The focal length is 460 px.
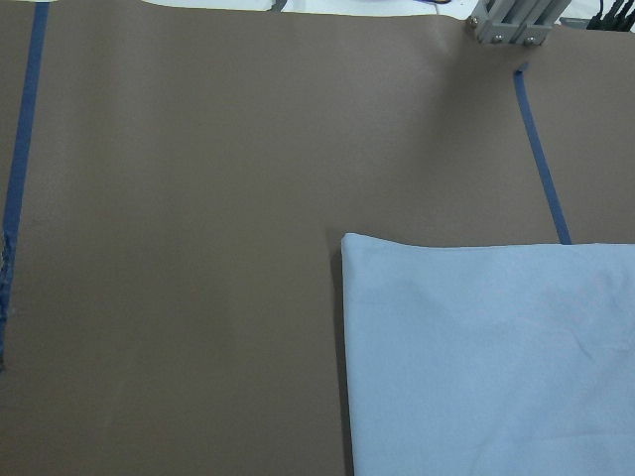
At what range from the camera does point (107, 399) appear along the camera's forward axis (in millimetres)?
272

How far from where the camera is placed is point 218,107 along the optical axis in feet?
1.172

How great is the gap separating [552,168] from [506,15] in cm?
13.8

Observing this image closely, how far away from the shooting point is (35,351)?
0.275m

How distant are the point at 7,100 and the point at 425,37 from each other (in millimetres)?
342

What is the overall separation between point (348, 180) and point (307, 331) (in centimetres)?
12.0

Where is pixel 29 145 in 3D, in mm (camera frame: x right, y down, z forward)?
(-202, -67, 321)

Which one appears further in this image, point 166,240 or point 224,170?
point 224,170

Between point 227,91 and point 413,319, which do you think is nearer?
point 413,319

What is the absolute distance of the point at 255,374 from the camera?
290mm

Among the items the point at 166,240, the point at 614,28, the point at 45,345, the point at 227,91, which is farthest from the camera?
the point at 614,28

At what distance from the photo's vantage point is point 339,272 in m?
0.325

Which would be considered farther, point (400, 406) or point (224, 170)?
point (224, 170)

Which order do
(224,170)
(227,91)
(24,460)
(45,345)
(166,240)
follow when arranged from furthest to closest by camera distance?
1. (227,91)
2. (224,170)
3. (166,240)
4. (45,345)
5. (24,460)

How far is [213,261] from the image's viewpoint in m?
0.313

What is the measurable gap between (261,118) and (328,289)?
0.474ft

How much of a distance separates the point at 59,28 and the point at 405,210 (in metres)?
0.305

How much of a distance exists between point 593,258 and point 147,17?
1.330 ft

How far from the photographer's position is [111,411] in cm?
27.0

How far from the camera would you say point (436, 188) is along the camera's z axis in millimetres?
362

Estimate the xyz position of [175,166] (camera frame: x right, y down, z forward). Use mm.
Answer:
(-103, -54, 333)

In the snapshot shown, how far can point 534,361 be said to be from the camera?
1.048 feet

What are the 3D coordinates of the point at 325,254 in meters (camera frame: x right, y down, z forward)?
(0.006, 0.010, 0.328)
